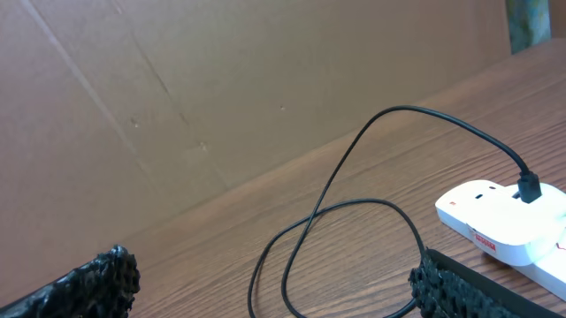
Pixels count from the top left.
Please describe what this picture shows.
The picture shows a black cable looping over a brown wooden surface and connecting to a white device at the right, with dark gripper fingers visible at the lower corners.
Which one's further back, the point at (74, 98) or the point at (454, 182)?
the point at (74, 98)
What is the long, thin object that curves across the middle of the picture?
A black cable.
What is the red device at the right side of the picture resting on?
The device is white, and it rests on a wooden surface.
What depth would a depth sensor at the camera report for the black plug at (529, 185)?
223 mm
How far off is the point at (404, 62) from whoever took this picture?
571 mm
